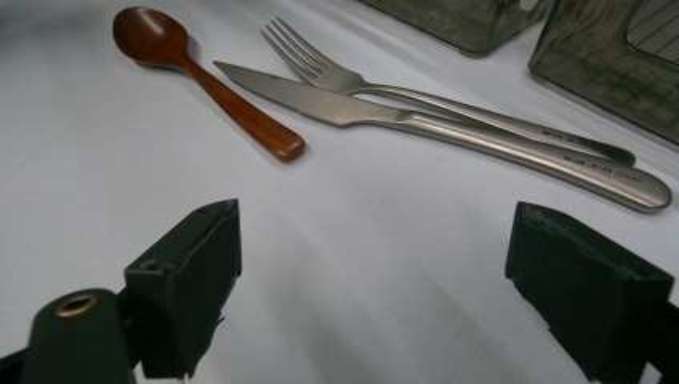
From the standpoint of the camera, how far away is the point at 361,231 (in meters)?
0.14

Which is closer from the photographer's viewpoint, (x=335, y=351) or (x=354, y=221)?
(x=335, y=351)

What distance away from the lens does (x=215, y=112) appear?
0.629ft

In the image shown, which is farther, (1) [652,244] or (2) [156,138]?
(2) [156,138]

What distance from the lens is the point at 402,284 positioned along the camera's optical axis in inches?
4.89

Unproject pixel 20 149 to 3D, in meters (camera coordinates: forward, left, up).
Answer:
(0.187, 0.173, 0.023)

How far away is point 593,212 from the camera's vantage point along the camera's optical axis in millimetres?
136

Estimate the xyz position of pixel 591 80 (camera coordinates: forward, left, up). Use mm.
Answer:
(164, -120, 53)

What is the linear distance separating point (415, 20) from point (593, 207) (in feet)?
0.50

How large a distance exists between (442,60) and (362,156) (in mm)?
89

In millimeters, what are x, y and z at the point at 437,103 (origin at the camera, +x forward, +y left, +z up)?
(176, -50, 45)

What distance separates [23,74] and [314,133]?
0.710 feet

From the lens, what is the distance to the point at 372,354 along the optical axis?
0.11m

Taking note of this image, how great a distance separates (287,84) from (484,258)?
0.443 feet

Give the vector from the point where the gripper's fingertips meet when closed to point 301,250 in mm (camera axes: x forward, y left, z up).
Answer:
(23, 23, -16)

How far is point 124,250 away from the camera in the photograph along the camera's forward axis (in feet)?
0.47

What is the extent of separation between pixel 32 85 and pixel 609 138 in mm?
334

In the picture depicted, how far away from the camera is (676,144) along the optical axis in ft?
0.50

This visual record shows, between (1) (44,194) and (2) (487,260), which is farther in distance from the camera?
(1) (44,194)

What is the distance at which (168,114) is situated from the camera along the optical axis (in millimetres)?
195

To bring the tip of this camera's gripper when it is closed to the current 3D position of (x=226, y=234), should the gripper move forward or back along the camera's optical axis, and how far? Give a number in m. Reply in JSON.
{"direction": "back", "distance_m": 0.038}

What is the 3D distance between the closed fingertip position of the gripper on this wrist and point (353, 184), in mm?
42

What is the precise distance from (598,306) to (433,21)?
19.4 centimetres

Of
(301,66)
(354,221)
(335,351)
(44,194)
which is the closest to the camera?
(335,351)

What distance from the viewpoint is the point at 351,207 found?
5.75 inches

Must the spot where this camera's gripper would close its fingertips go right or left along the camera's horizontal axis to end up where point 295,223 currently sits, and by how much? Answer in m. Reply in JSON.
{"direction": "left", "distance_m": 0.027}

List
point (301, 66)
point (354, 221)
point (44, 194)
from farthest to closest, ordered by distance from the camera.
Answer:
point (301, 66)
point (44, 194)
point (354, 221)
